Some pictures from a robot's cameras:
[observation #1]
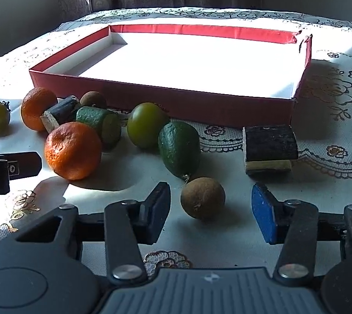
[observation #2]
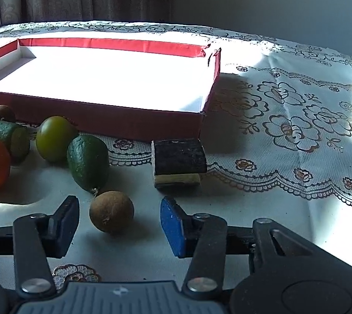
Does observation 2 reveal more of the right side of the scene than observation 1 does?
yes

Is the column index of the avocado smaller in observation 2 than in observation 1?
yes

